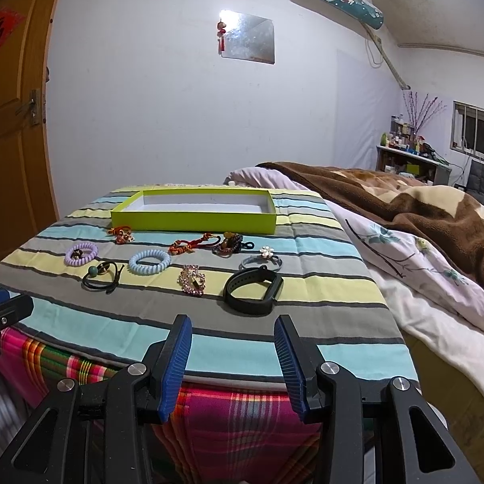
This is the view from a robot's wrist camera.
Moving the shallow lime-green cardboard tray at (x=140, y=220) horizontally to reach the green box at (x=238, y=216): right or left?
(A) right
(B) left
A
Along the camera's axes, how far is it from the black wristband at (x=249, y=275) to the shallow lime-green cardboard tray at (x=140, y=220) in each of left/right, up/down and forward/back?
(A) 0.168 metres left; 0.082 metres up; 0.114 metres forward
(B) 0.168 metres left; 0.082 metres down; 0.114 metres forward
(C) 0.168 metres right; 0.082 metres down; 0.114 metres forward
(D) 0.168 metres right; 0.082 metres up; 0.114 metres forward
A
Quick check: is the black wristband narrow enough for fingers that open to 0.024 metres?
(A) Yes
(B) No
B
